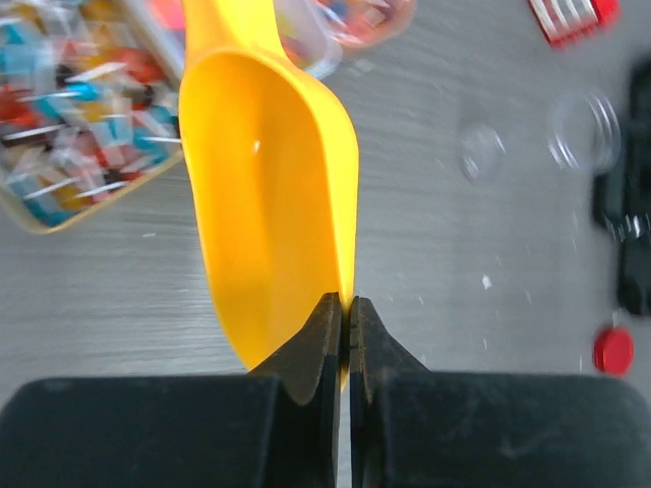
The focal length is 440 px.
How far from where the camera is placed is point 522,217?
461mm

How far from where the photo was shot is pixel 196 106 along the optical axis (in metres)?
0.147

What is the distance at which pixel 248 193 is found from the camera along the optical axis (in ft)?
0.541

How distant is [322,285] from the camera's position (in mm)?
153

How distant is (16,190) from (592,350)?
23.07 inches

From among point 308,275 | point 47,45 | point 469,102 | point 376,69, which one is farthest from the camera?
point 469,102

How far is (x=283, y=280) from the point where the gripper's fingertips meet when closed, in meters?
0.026

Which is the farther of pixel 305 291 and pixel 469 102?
pixel 469 102

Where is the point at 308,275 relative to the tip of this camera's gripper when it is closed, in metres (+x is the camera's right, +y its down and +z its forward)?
(-0.012, -0.008, 0.007)

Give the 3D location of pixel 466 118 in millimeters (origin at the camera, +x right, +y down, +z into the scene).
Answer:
(140, -124, 427)

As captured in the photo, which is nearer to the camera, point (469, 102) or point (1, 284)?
point (1, 284)

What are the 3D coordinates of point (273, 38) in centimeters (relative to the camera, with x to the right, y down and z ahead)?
(-1.5, -5.9, 12.7)

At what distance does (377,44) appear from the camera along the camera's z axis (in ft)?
1.261

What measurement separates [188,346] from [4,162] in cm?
16.1

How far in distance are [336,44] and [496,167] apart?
0.215 meters

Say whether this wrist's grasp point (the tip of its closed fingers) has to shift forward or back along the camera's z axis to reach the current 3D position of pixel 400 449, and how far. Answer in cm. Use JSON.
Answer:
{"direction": "back", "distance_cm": 11.8}

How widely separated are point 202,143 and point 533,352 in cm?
44.5

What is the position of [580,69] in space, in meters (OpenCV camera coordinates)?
(0.300, -0.205, 0.498)

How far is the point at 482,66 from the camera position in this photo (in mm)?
436

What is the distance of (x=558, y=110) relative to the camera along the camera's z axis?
1.586 feet

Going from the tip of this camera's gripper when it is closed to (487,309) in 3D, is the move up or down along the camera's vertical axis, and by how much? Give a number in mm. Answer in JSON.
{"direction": "down", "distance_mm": 49}

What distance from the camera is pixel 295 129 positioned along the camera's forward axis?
0.495 feet

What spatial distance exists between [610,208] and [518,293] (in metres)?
0.160

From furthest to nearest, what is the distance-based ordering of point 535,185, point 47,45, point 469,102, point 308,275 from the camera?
point 535,185 → point 469,102 → point 47,45 → point 308,275

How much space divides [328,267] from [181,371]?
21.5 cm

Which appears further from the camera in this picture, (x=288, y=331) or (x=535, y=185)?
(x=535, y=185)

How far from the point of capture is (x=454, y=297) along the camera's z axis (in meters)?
0.424
